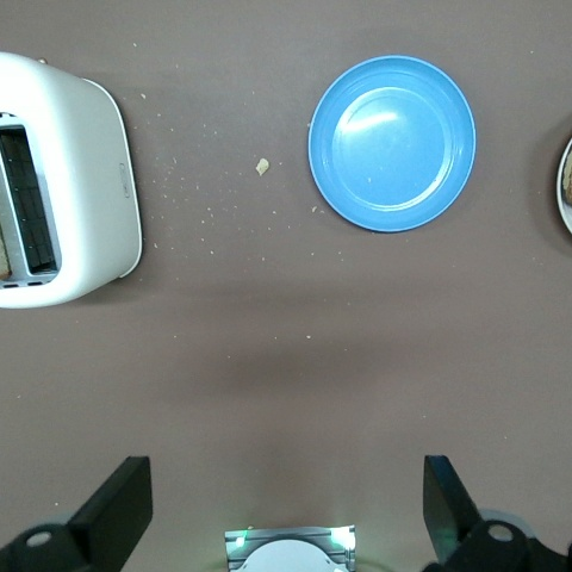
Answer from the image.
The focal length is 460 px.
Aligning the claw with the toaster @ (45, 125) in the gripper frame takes 22.3 centimetres to the left and 18.3 centimetres up.
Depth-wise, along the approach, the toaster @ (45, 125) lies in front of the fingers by 24.4 centimetres.
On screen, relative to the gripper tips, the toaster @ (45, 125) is higher.
